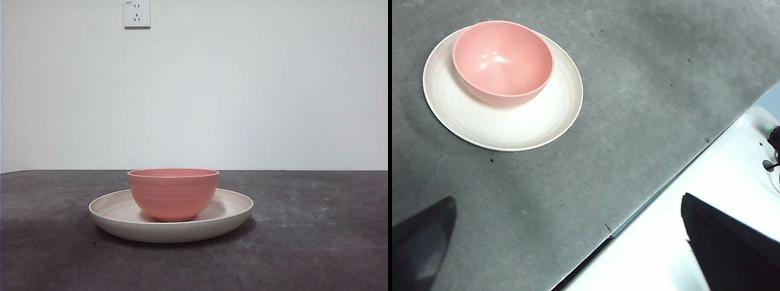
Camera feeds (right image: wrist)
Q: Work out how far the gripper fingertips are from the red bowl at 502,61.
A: roughly 34.4 centimeters
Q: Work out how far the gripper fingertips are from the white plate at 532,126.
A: roughly 28.0 centimeters
